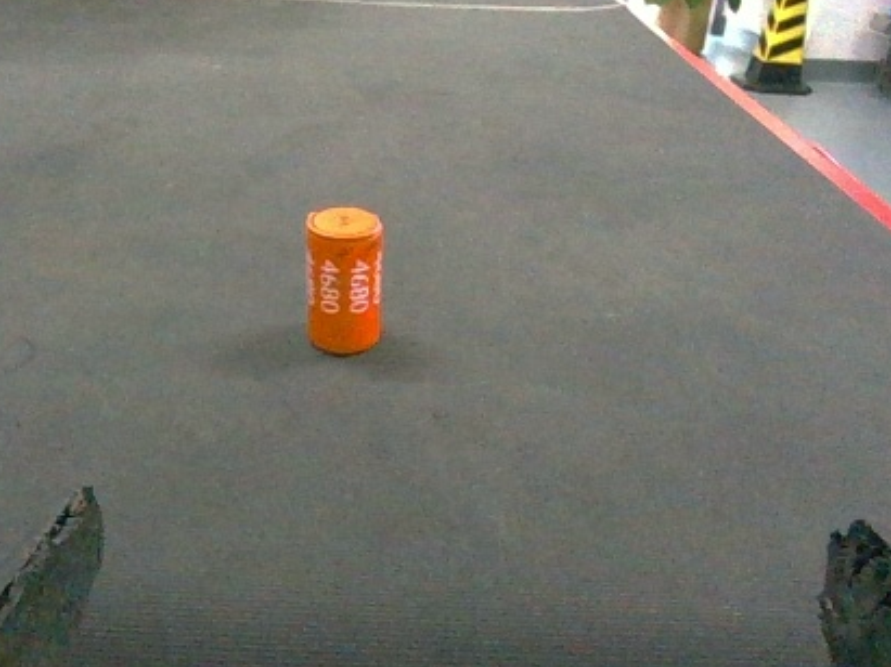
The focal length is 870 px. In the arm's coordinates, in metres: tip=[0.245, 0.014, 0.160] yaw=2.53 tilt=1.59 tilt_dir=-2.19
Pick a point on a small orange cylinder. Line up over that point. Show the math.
Small orange cylinder: at (343, 237)
Where the gripper would land: below the picture
Error right in the picture ~ -0.029 m
Error up in the picture ~ 0.377 m
Picture right, in the arm's axes = (cos(yaw), sin(yaw)) = (cos(2.53), sin(2.53)) = (-0.819, 0.574)
Picture up, in the arm's axes = (-sin(yaw), cos(yaw)) = (-0.574, -0.819)
Move = error right * picture right + error up * picture up = -0.029 * (-0.819, 0.574) + 0.377 * (-0.574, -0.819) = (-0.193, -0.325) m
Goal = tip + move = (0.245, 0.014) + (-0.193, -0.325) = (0.052, -0.311) m
Length of the move = sqrt((-0.193)**2 + (-0.325)**2) = 0.378 m
Lined up before the move (within 0.02 m)? 0.378 >= 0.02, so no
